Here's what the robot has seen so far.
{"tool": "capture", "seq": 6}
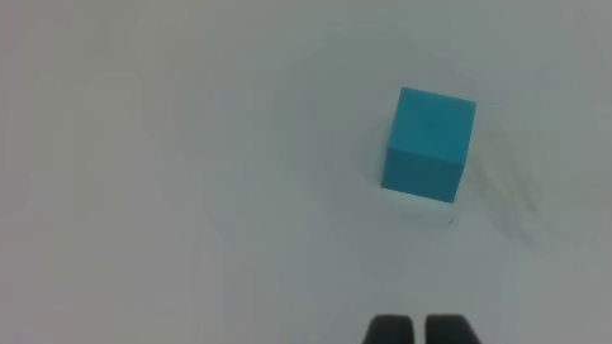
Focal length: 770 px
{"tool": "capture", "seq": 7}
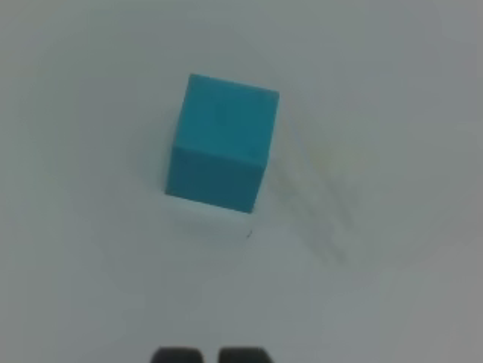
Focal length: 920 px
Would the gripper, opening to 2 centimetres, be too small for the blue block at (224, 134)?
Yes.
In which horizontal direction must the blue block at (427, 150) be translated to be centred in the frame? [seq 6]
left
